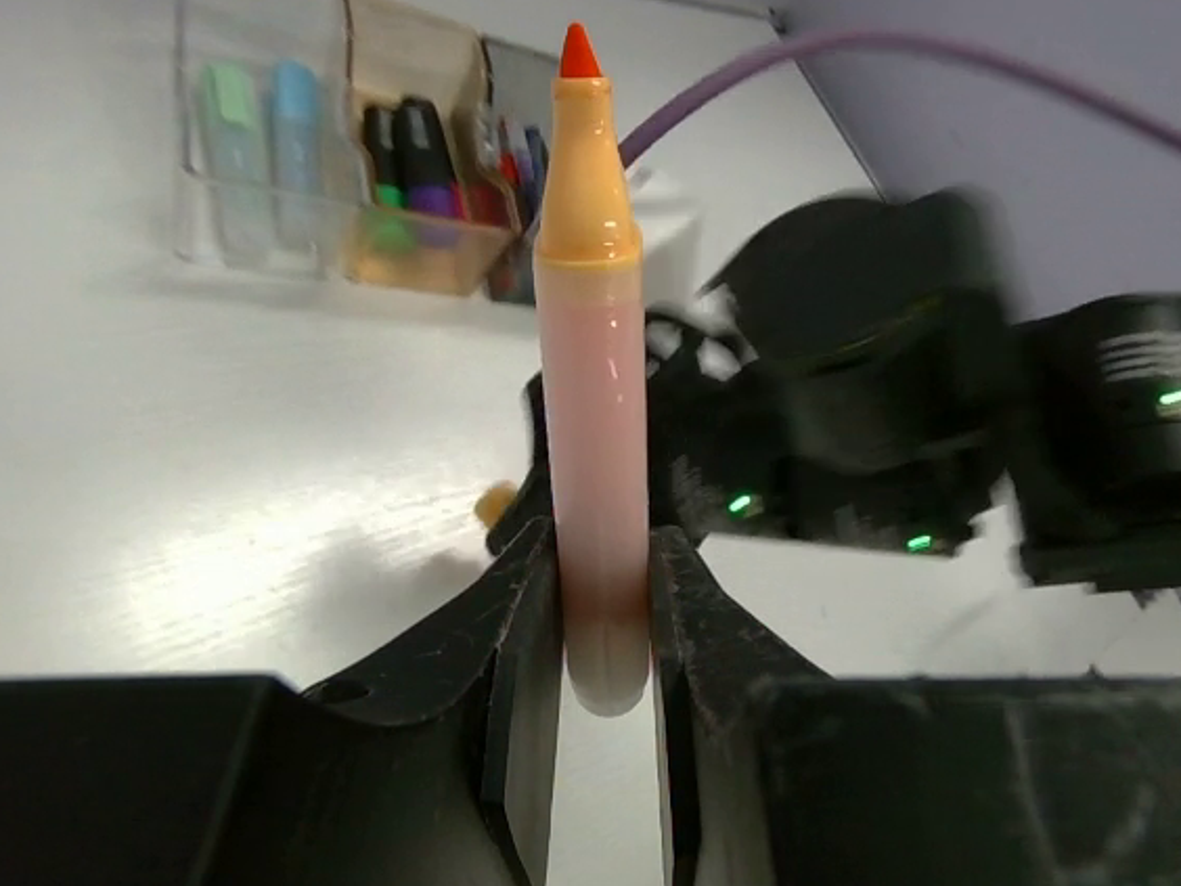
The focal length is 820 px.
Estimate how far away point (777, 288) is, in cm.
20.9
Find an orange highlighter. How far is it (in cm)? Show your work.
Pixel: (589, 248)
Endpoints: (543, 371), (644, 368)
Size in the image = sqrt((644 - 543)^2 + (371 - 368)^2) = 101 px
Real size: about 1.3 cm
Depth = focal length * real size / size in the image = 820 * 1.3 / 101 = 10.6 cm
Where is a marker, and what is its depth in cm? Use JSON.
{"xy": [296, 101], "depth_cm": 45.2}
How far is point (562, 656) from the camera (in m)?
0.090
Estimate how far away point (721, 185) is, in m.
0.674
